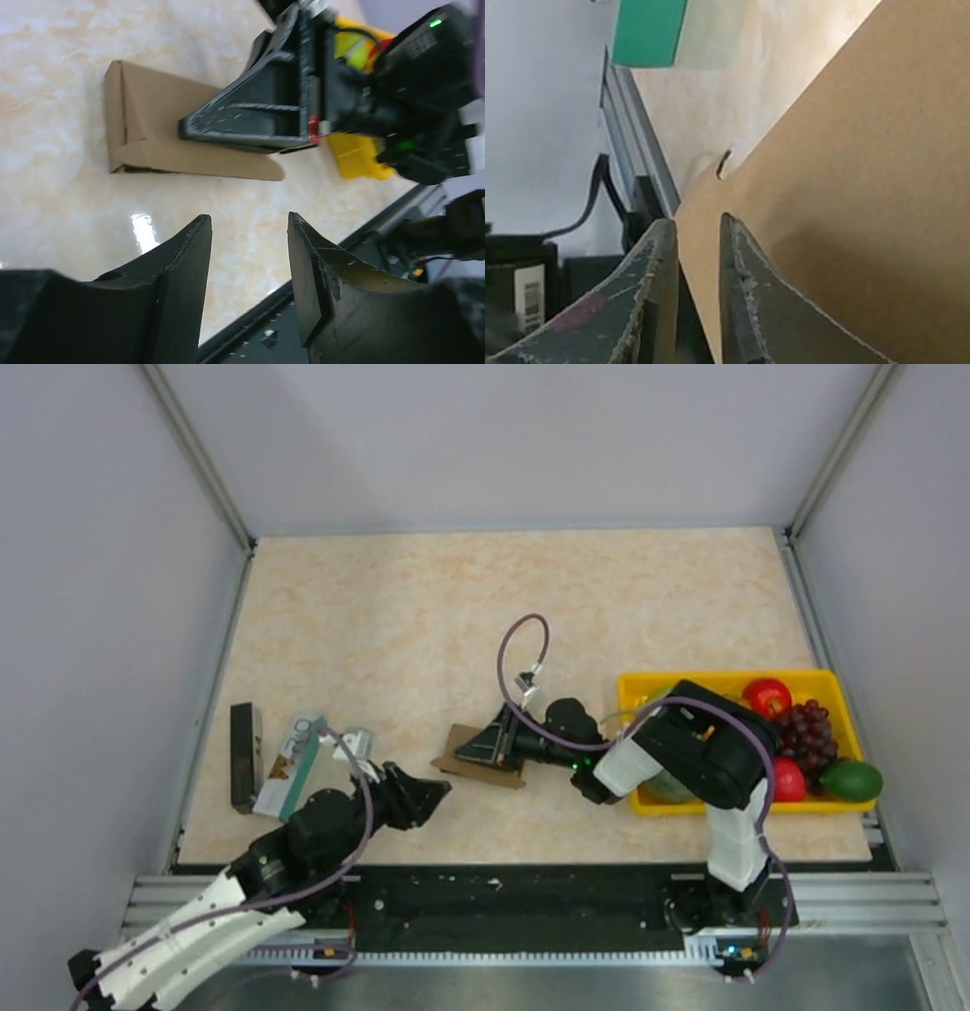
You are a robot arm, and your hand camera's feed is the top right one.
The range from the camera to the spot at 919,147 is 11.6 cm.
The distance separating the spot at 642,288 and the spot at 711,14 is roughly 27.7 cm.
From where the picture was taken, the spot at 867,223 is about 12.4 cm away.
